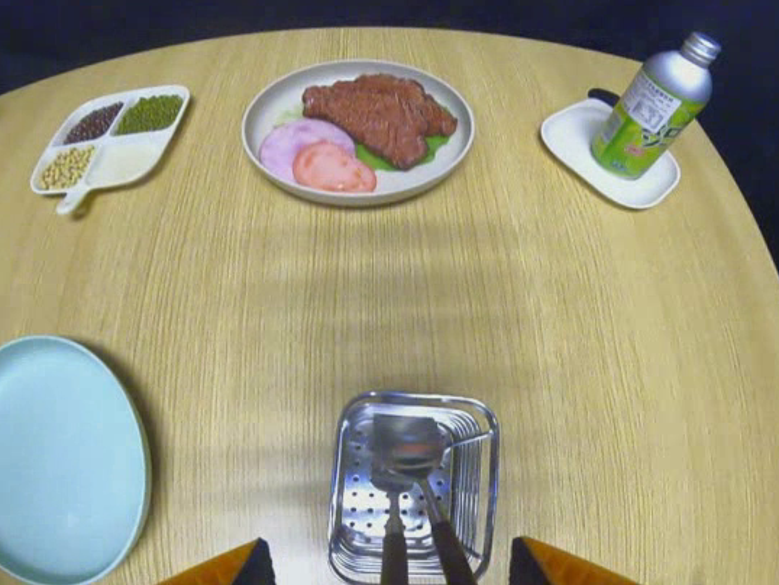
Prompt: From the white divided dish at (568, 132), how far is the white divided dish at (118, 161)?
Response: 430 mm

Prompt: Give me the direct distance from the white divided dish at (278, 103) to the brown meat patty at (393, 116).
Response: 118 mm

